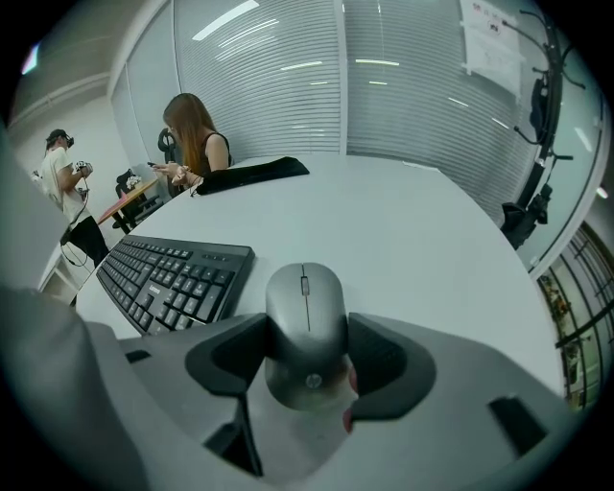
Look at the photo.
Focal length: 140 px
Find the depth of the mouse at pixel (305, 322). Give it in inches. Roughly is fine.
3in
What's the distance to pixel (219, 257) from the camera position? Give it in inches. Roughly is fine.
6in
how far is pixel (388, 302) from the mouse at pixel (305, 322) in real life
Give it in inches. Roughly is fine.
4in
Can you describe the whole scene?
A gripper with dark jaws is around a grey HP mouse on a white table, next to a black keyboard. Behind the table, a person with long hair looks down at something in their hands, and another person in a cap stands further back on the left. Glass partitions with blinds line the room, and a dark coat stand is on the right.
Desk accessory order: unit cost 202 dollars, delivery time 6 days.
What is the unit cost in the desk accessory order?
The unit cost is 202 dollars.
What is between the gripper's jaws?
A grey computer mouse
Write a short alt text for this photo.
A fisheye view from a gripper over a white office table, with people and blinds in the background.
